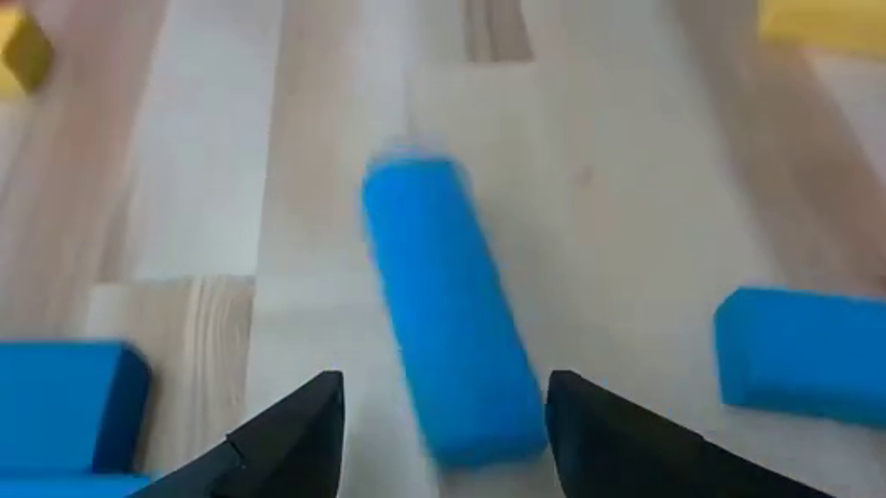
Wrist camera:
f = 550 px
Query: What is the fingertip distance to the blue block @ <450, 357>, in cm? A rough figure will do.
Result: 1cm
